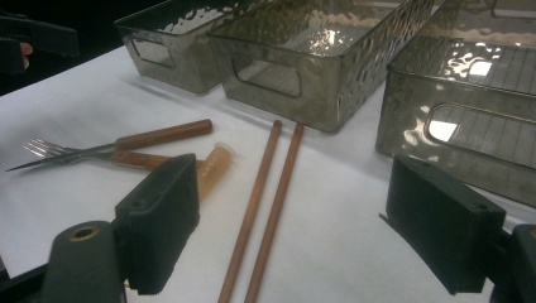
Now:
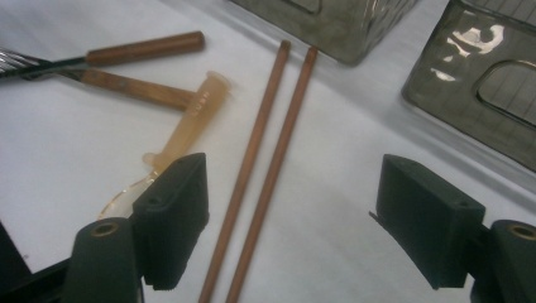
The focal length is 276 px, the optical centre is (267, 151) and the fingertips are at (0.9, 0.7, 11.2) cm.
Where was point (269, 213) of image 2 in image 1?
[272, 250]
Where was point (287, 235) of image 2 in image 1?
[293, 265]
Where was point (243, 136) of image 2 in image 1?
[246, 192]
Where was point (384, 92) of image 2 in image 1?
[362, 150]
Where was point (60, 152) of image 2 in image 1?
[80, 217]
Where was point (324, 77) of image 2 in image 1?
[311, 144]
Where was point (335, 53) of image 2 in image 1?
[318, 125]
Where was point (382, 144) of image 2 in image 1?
[366, 188]
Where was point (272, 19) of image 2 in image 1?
[266, 107]
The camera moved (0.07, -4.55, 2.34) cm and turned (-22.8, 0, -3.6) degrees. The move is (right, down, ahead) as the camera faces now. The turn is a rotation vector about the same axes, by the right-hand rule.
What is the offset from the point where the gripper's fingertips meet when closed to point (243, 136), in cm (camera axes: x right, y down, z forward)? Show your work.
In image 1: (246, 192)
Lens distortion: small
Without the rotation = (246, 192) rotated by (22.8, 0, 3.6) degrees = (246, 79)
Shift in y = 79 - 136 = -57 px
Pixels from centre = 79 - 151 = -72 px
Depth = (focal length * move down - pixels from centre * move ahead) / shift = (276 * (-4.55) - (-72) * 2.34) / (-57) = (-1255.8 - (-168.48)) / (-57) = -1087.32 / (-57) = 19.1 cm
Right of the camera = (x - centre x) * depth / focal length = (243 - 267) * 19.1 / 276 = -1.7 cm
Down from the camera = (y - centre y) * depth / focal length = (136 - 151) * 19.1 / 276 = -1.0 cm
Offset = (right, down, depth) - fingertips = (-1.7, -1.0, 19.1) - (0.9, 0.7, 11.2) = (-2.6, -1.7, 7.9) cm
Between the fingers? no
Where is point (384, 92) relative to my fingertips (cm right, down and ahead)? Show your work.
In image 1: (362, 150)
Lens distortion: small
Without the rotation = (362, 150) rotated by (22.8, 0, 3.6) degrees = (373, 41)
Shift in y = 41 - 92 = -51 px
Pixels from centre = 41 - 151 = -110 px
Depth = (focal length * move down - pixels from centre * move ahead) / shift = (276 * (-4.55) - (-110) * 2.34) / (-51) = (-1255.8 - (-257.4)) / (-51) = -998.4 / (-51) = 19.6 cm
Right of the camera = (x - centre x) * depth / focal length = (384 - 267) * 19.6 / 276 = 8.3 cm
Down from the camera = (y - centre y) * depth / focal length = (92 - 151) * 19.6 / 276 = -4.2 cm
Offset = (right, down, depth) - fingertips = (8.3, -4.2, 19.6) - (0.9, 0.7, 11.2) = (7.4, -4.9, 8.4) cm
Between the fingers? no
